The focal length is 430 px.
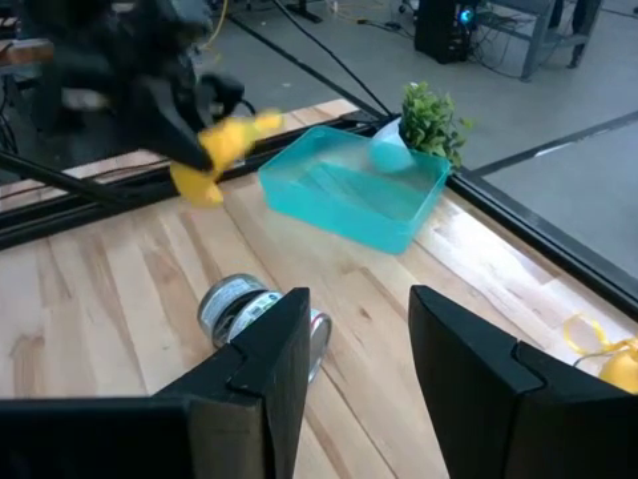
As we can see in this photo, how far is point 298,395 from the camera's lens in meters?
0.087

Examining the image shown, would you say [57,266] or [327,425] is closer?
[327,425]

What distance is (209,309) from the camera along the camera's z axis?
0.454m

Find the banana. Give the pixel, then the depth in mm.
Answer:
[223,144], 335 mm

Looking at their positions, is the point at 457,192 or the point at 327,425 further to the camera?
the point at 457,192

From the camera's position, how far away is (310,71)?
10.570 ft

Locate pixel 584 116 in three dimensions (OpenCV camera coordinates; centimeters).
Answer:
(176.0, -81.5, 281.2)

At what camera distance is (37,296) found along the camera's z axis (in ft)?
1.863

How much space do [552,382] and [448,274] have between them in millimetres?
547

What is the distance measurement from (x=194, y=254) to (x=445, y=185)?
0.429m

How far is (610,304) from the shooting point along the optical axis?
541 millimetres

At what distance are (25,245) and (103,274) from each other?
152mm

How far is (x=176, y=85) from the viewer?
0.350m

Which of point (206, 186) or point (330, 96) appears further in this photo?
point (330, 96)

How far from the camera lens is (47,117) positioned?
0.952 ft

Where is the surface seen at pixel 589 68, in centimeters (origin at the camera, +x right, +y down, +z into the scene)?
(219.8, -138.7, 343.5)

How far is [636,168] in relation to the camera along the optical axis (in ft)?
7.651

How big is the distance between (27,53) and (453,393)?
1.707 meters
